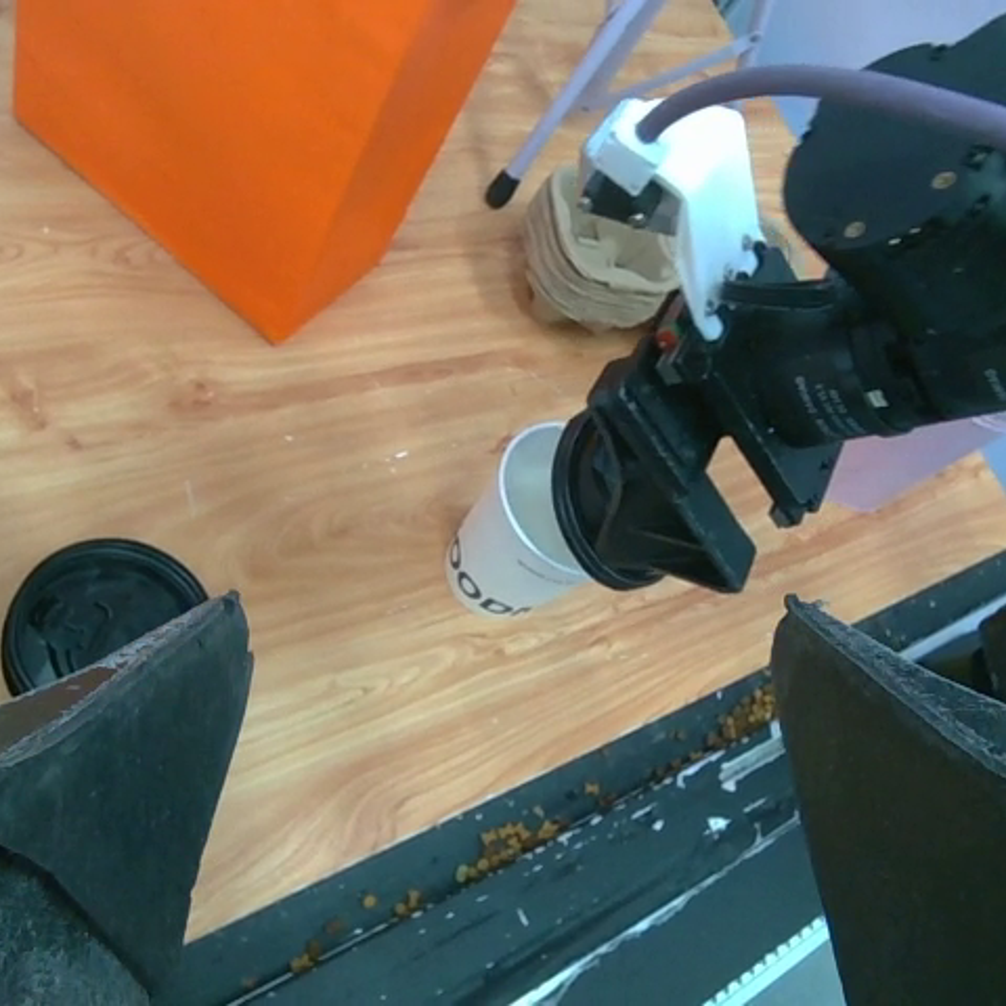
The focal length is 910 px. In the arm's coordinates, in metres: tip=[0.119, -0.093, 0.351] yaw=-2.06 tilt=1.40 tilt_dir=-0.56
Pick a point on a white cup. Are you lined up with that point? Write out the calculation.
White cup: pixel (512, 566)
Going straight down, the gripper lands at: (200, 862)
Error right in the picture ≈ 0.125 m
Error up in the picture ≈ 0.149 m
Picture right, in the arm's axes = (cos(yaw), sin(yaw)) = (cos(-2.06), sin(-2.06)) = (-0.470, -0.883)
Picture up, in the arm's axes = (-sin(yaw), cos(yaw)) = (0.883, -0.470)
Move = error right * picture right + error up * picture up = 0.125 * (-0.470, -0.883) + 0.149 * (0.883, -0.470) = (0.073, -0.180) m
New position = tip + move = (0.119, -0.093) + (0.073, -0.180) = (0.192, -0.273) m
Length of the move = sqrt(0.073^2 + (-0.180)^2) = 0.194 m
Lined up (within 0.02 m)? 0.194 >= 0.02, so no
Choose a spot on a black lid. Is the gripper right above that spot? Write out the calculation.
Black lid: pixel (105, 587)
Going straight down, the gripper lands at: (200, 862)
Error right in the picture ≈ -0.068 m
Error up in the picture ≈ 0.111 m
Picture right, in the arm's axes = (cos(yaw), sin(yaw)) = (cos(-2.06), sin(-2.06)) = (-0.470, -0.883)
Picture up, in the arm's axes = (-sin(yaw), cos(yaw)) = (0.883, -0.470)
Move = error right * picture right + error up * picture up = -0.068 * (-0.470, -0.883) + 0.111 * (0.883, -0.470) = (0.130, 0.008) m
New position = tip + move = (0.119, -0.093) + (0.130, 0.008) = (0.249, -0.085) m
Length of the move = sqrt(0.130^2 + 0.008^2) = 0.130 m
Lined up (within 0.02 m)? 0.130 >= 0.02, so no
